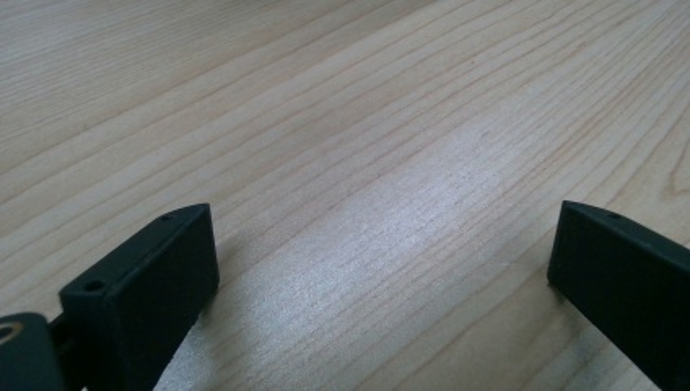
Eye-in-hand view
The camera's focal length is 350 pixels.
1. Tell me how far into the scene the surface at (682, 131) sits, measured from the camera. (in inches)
From the viewpoint of this photo, the surface at (682, 131) is 6.3in away.
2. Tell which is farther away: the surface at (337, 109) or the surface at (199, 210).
Between the surface at (199, 210) and the surface at (337, 109), the one that lies farther from the camera is the surface at (337, 109).
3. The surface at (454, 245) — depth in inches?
The camera is separated from the surface at (454, 245) by 5.3in.
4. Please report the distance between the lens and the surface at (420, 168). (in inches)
The camera is separated from the surface at (420, 168) by 6.0in.
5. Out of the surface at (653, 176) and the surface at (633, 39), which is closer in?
Out of the surface at (653, 176) and the surface at (633, 39), closest to the camera is the surface at (653, 176).
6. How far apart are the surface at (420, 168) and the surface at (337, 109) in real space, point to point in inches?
The surface at (420, 168) and the surface at (337, 109) are 1.9in apart.
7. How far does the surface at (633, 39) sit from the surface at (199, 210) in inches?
The real-world distance between the surface at (199, 210) and the surface at (633, 39) is approximately 9.2in.
